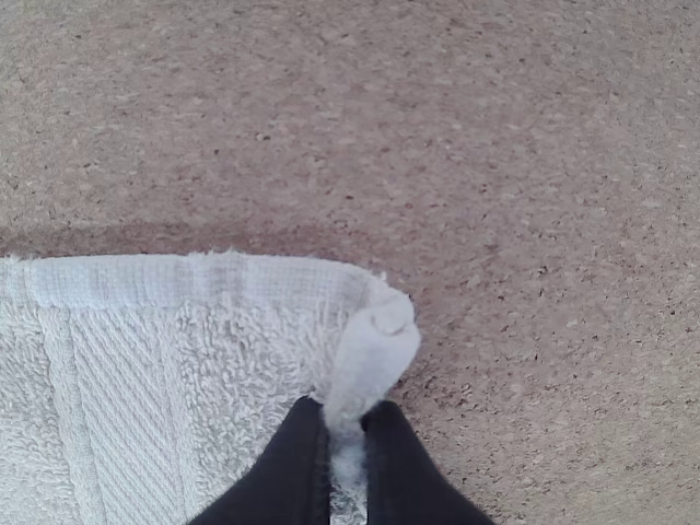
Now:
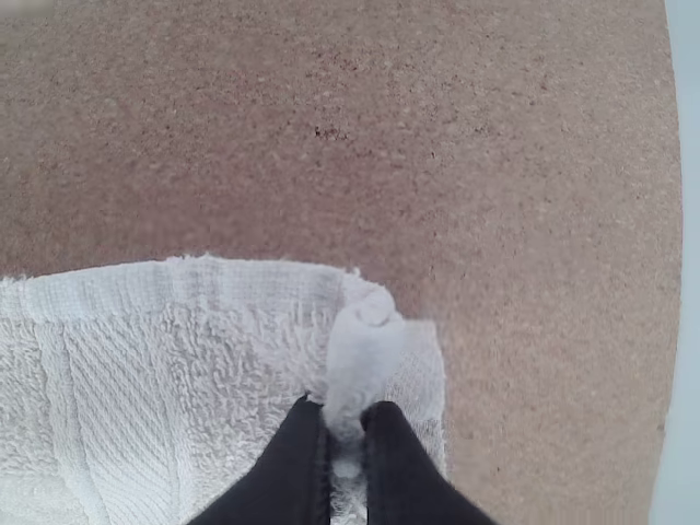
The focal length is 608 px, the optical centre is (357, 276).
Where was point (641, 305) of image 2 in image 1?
out of view
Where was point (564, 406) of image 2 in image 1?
out of view
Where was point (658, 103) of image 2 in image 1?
out of view
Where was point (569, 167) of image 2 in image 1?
out of view
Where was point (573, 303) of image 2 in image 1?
out of view
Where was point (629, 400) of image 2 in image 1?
out of view
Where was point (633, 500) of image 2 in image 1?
out of view
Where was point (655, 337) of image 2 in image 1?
out of view
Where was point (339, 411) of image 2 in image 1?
moved
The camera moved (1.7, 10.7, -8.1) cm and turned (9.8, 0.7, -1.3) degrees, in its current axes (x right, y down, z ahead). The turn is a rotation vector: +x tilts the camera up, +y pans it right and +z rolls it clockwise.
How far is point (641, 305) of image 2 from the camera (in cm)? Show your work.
Match in image 1: out of view, so can't triangulate
Estimated depth ≈ 18.9 cm
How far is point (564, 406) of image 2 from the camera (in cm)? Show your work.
Match in image 1: out of view, so can't triangulate
Estimated depth ≈ 18.9 cm
